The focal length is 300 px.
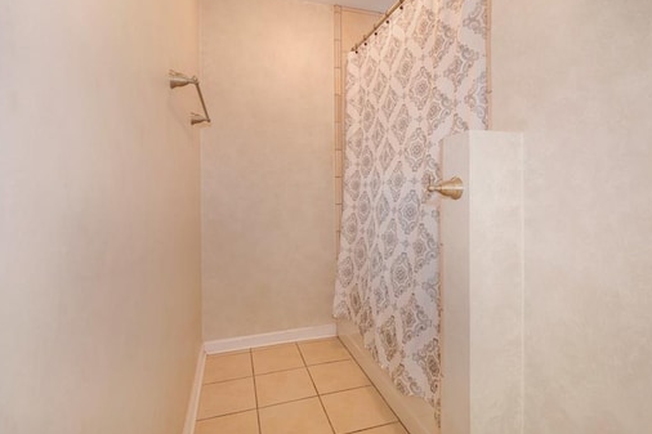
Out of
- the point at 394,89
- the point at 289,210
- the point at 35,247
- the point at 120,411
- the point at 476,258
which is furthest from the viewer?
the point at 289,210

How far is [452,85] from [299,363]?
1722 millimetres

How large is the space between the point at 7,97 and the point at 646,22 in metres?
0.97

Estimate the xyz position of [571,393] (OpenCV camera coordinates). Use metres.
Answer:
(0.56, 0.40, 0.70)

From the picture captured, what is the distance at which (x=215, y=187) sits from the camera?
1.98 metres

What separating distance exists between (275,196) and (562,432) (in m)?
1.75

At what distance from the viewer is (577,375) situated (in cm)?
68

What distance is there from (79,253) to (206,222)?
1556 millimetres

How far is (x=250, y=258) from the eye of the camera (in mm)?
2073

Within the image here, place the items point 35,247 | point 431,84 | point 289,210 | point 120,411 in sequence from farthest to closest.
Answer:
point 289,210, point 431,84, point 120,411, point 35,247

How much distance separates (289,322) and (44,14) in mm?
2042

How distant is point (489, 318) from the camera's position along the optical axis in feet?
2.62

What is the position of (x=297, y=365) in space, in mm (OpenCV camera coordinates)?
(-168, 879, 1899)

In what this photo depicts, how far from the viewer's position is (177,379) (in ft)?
3.91

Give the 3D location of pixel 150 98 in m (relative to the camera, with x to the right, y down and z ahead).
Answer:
(-0.48, -0.33, 0.83)

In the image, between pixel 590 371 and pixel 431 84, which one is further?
pixel 431 84

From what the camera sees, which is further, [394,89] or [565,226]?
[394,89]

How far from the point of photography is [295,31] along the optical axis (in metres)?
1.99

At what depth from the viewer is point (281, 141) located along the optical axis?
205 cm

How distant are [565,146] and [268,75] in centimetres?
179

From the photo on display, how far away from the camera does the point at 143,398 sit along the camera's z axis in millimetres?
777

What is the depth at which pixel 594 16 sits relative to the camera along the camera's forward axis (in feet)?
1.88

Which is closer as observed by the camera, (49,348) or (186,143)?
(49,348)
